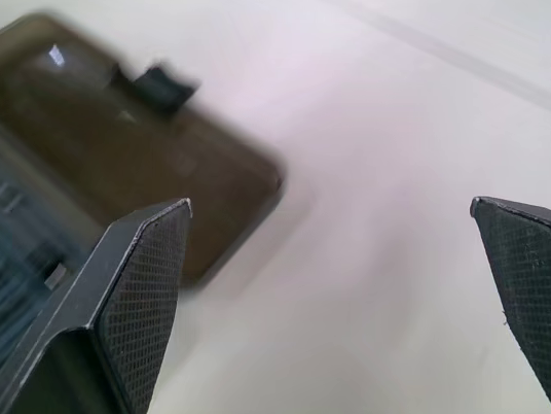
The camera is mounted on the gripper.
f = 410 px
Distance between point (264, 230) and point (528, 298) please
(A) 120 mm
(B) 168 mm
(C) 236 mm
(A) 120 mm
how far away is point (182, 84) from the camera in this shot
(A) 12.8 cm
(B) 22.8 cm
(B) 22.8 cm
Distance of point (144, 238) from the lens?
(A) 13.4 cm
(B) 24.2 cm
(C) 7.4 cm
(C) 7.4 cm
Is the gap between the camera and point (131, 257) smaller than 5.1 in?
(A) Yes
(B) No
(A) Yes
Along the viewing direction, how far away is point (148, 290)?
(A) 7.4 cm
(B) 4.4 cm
(A) 7.4 cm
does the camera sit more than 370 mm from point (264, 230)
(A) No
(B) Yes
(A) No
